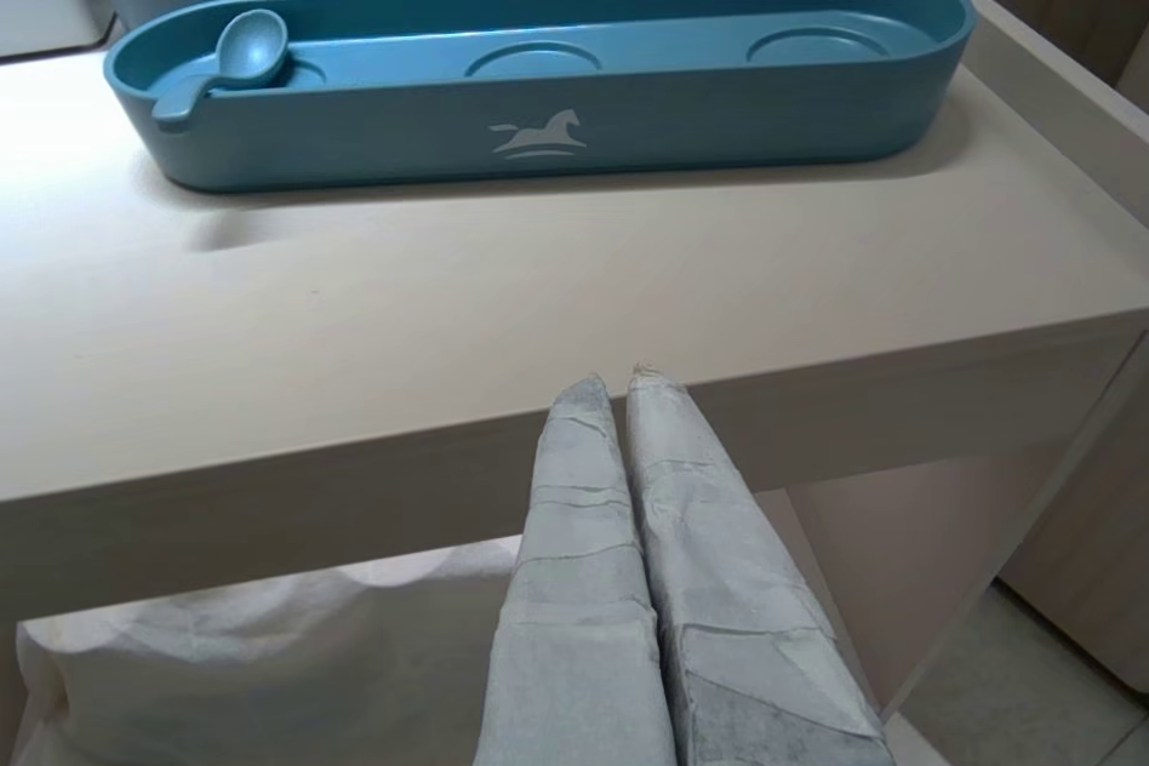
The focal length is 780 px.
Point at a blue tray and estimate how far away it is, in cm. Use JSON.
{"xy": [430, 89], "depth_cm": 33.8}
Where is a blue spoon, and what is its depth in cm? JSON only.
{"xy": [252, 40], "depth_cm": 41.0}
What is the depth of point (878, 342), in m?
0.29
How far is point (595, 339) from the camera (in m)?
0.30
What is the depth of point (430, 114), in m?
0.35
